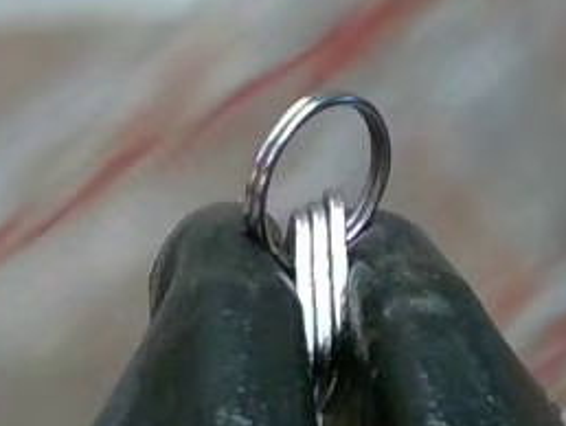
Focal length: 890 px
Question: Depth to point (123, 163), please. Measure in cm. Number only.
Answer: 21.1

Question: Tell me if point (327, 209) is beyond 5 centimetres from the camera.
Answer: yes

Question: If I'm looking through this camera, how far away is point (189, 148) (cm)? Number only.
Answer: 21.5

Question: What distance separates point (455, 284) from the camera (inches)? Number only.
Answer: 3.1

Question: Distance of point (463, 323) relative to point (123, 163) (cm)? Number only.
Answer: 14.9

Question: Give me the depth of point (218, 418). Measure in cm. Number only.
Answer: 6.1

